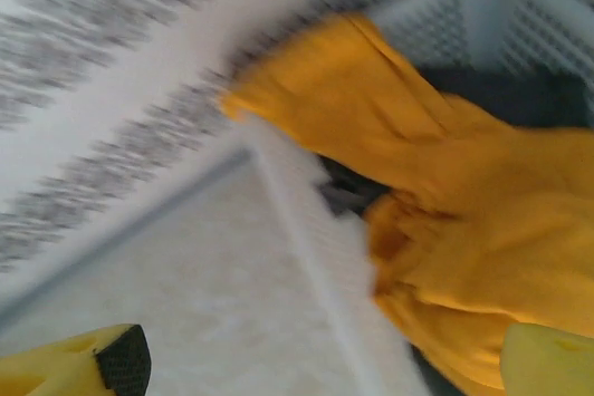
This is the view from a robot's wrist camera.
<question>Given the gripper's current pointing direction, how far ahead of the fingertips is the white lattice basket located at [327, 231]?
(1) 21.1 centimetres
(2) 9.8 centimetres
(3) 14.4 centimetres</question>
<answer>(1)</answer>
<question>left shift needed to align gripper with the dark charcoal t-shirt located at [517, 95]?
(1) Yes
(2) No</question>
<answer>(2)</answer>
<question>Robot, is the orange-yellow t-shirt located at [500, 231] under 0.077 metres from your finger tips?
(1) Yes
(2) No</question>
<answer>(2)</answer>
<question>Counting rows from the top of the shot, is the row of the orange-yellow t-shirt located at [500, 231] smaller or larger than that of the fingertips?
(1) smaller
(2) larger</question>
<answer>(1)</answer>
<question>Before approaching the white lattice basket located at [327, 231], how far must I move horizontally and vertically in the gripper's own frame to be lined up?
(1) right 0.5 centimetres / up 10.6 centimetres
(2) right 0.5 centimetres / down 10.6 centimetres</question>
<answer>(2)</answer>
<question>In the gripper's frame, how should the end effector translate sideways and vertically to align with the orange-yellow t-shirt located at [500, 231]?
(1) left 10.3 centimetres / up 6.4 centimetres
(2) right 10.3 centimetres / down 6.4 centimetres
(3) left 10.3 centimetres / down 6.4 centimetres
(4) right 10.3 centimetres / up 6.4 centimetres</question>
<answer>(2)</answer>
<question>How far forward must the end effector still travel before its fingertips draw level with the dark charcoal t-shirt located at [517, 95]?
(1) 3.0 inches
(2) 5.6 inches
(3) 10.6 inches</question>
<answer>(3)</answer>
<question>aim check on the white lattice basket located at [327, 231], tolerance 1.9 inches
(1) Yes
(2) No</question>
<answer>(2)</answer>
